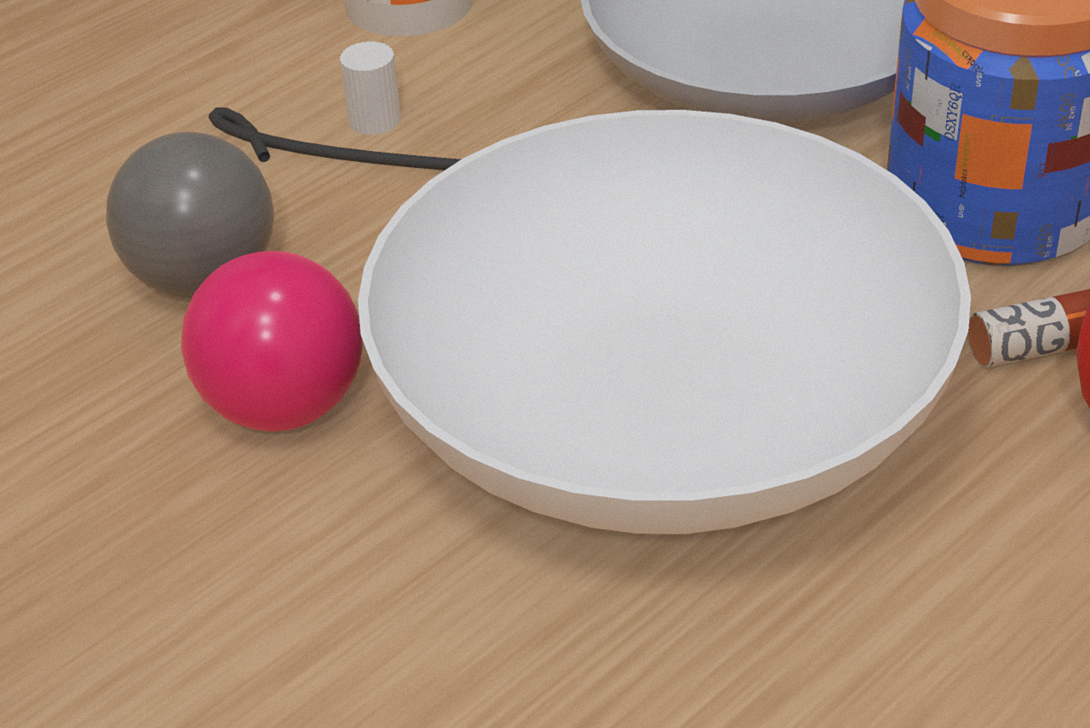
the point at (398, 510)/the bowl at (754, 53) closer to camera = point at (398, 510)
depth to the point at (28, 720) (inches) = 20
the ball at (186, 210) depth estimate (inches) = 24
the point at (953, 15) camera range (inches) = 23
